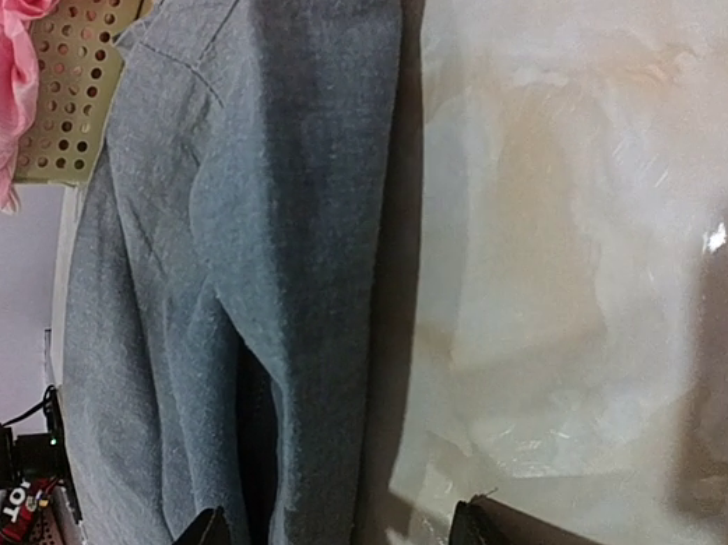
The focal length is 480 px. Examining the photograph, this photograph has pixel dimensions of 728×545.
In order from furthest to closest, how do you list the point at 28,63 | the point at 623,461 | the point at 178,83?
the point at 28,63, the point at 178,83, the point at 623,461

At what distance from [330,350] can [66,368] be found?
150 mm

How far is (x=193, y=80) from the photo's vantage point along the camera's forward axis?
0.134 meters

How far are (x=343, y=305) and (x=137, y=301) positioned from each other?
10.3 cm

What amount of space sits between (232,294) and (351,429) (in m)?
0.041

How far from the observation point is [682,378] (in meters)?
0.068

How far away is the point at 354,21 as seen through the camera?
3.82 inches

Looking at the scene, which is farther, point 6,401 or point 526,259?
point 6,401

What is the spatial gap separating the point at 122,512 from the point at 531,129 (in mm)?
200

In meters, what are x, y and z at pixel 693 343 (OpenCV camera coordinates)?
(0.056, 0.011, 0.067)

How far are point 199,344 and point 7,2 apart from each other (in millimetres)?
303

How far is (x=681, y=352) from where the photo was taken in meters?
0.068

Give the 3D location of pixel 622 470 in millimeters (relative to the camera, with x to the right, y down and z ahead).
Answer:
(48, 36, 74)

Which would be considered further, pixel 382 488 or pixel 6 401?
pixel 6 401

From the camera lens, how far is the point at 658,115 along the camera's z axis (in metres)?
0.071

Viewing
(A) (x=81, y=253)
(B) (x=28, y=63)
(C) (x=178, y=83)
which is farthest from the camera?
(B) (x=28, y=63)

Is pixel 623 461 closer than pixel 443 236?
Yes

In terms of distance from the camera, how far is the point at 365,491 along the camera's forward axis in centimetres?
12.1

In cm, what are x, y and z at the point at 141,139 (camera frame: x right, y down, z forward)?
(-7.5, -4.6, 14.7)

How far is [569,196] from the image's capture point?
0.278ft

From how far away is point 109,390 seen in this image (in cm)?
16.2

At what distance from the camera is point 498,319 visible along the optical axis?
0.096 m

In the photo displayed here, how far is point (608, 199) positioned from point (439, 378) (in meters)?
0.053
